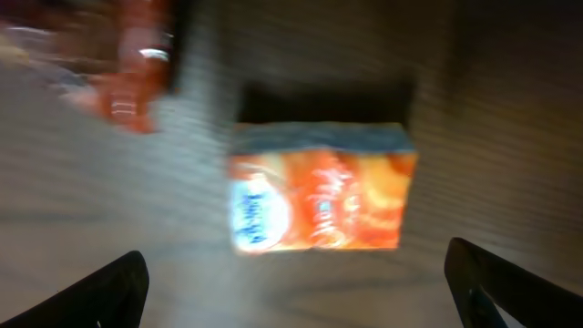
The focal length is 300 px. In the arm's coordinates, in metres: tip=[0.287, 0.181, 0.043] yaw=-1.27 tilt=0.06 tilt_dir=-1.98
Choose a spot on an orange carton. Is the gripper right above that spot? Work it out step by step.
Orange carton: pixel (319, 186)
Spot straight below the gripper: (286, 232)
Offset right in the picture ≈ 0.011 m
Offset up in the picture ≈ 0.019 m
Picture right, in the arm's axes = (cos(yaw), sin(yaw)) = (cos(-1.27), sin(-1.27)) = (0.296, -0.955)
Picture up, in the arm's axes = (-sin(yaw), cos(yaw)) = (0.955, 0.296)
Move = offset right × picture right + offset up × picture up = 0.011 × (0.296, -0.955) + 0.019 × (0.955, 0.296) = (0.021, -0.005) m
Target = tip + move = (0.287, 0.181) + (0.021, -0.005) = (0.308, 0.176) m
Distance to move = √(0.021² + (-0.005)²) = 0.022 m
Lined up (within 0.02 m)? 0.022 ≥ 0.02, so no
